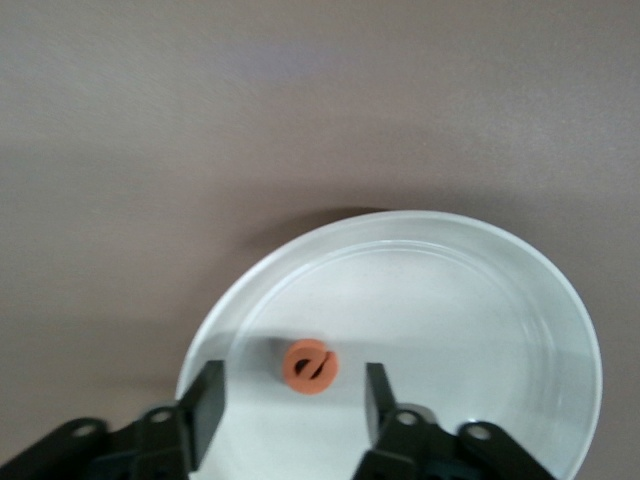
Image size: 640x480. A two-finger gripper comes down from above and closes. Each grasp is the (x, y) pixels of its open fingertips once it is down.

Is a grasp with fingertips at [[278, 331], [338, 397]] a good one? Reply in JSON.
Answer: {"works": false, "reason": "slips"}

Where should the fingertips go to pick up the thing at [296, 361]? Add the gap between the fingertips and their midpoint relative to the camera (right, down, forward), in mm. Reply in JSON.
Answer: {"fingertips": [[261, 371], [357, 360]], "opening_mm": 47, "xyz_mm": [-6, 60, 188]}

